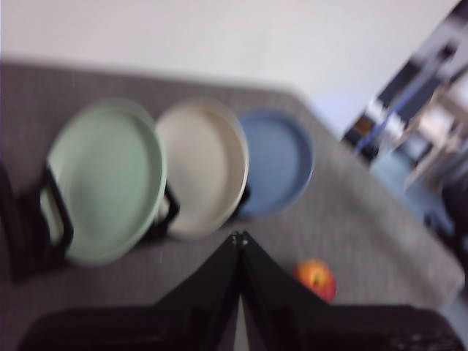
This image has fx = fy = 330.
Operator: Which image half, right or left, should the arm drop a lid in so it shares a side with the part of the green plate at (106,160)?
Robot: left
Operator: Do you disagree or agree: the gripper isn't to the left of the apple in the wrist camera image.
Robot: disagree
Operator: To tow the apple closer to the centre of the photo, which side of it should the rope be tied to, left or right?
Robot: left
